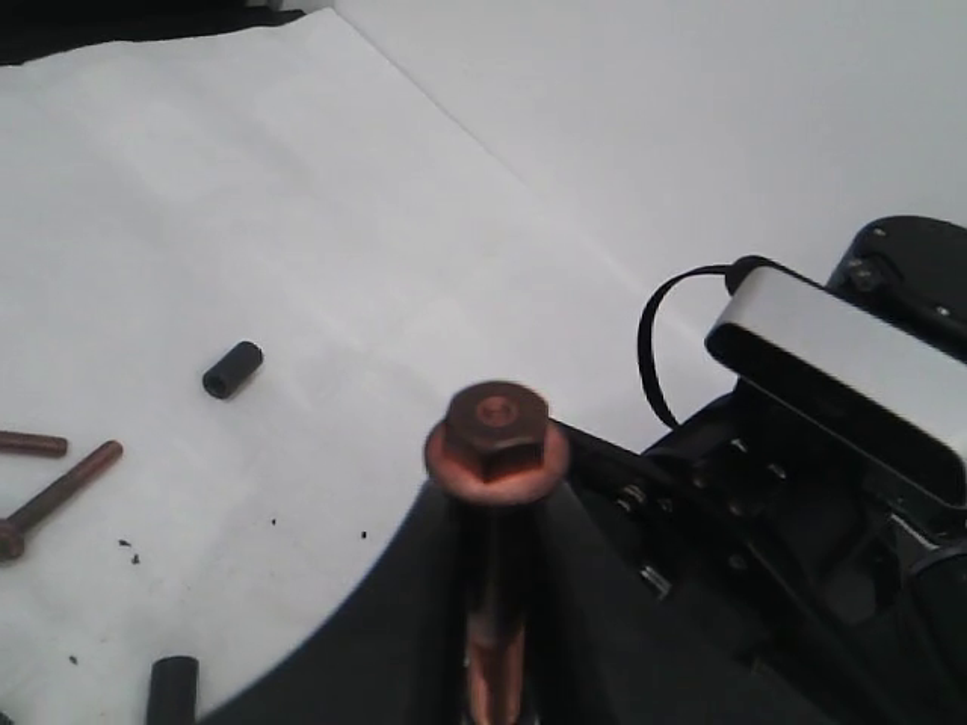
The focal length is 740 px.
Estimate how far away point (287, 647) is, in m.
0.35
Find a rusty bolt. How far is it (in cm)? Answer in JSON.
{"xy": [494, 423], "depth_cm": 9.4}
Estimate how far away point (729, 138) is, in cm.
68.8
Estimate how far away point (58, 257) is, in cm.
41.4
